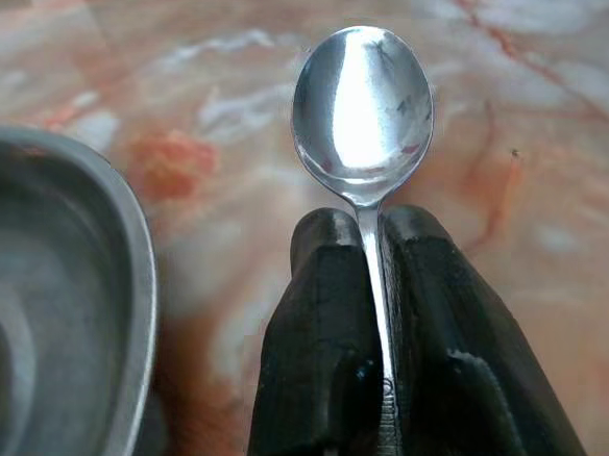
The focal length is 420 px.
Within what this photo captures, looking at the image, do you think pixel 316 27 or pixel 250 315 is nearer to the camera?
pixel 250 315

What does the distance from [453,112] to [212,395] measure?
6.02 inches

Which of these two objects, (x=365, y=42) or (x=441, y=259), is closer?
(x=441, y=259)

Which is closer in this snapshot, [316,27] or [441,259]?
[441,259]

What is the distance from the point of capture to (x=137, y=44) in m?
0.271

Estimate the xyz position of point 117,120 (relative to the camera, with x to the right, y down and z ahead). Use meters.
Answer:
(-0.096, -0.055, 0.216)

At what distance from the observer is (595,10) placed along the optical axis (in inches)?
9.09

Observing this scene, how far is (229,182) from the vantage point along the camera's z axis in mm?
175

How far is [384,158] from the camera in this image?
0.125 metres

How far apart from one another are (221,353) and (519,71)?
190 millimetres

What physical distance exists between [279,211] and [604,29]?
0.202 meters

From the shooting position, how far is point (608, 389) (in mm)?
107

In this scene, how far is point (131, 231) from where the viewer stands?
0.414 ft

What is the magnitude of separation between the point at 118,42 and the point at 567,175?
272 mm

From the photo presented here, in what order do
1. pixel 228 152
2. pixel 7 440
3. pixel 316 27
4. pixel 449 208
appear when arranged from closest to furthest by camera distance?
1. pixel 7 440
2. pixel 449 208
3. pixel 228 152
4. pixel 316 27

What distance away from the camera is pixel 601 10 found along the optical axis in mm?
230

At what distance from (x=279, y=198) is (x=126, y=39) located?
19.4 cm

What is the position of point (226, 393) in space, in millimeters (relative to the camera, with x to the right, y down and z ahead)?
(-22, 45, 116)

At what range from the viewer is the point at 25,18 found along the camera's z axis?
1.063 ft

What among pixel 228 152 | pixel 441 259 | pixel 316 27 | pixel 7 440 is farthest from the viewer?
pixel 316 27

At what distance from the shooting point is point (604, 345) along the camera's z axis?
0.115 meters

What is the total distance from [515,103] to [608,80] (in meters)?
0.046

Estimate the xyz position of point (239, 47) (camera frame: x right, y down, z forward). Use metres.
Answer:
(-0.039, -0.108, 0.251)
